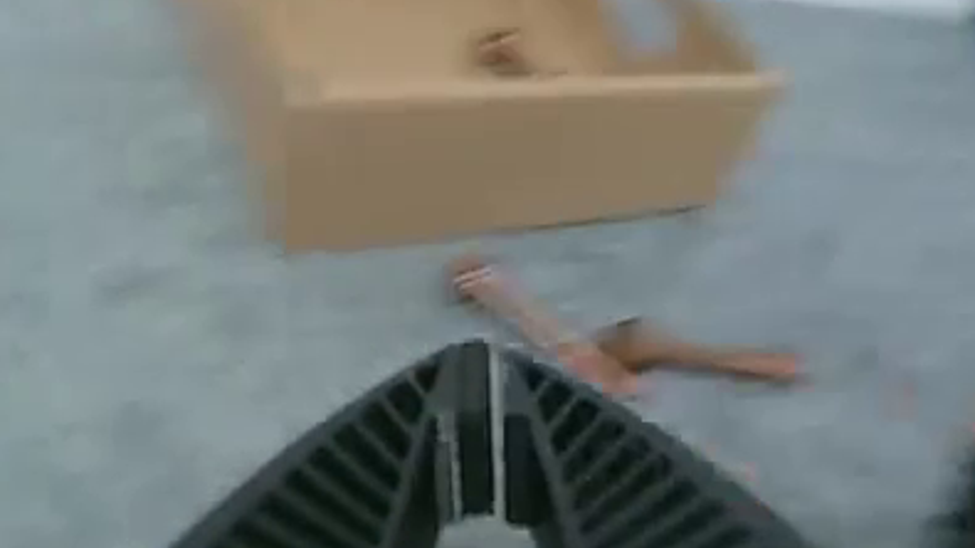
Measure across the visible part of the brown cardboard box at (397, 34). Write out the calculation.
Real size ≈ 21.0 cm
Opposite edges: (193, 27), (740, 47)
Apparent size = sqrt((740 - 193)^2 + (47 - 27)^2) = 547 px
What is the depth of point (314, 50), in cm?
45.4
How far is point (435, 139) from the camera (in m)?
0.354
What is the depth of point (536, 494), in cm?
11.2
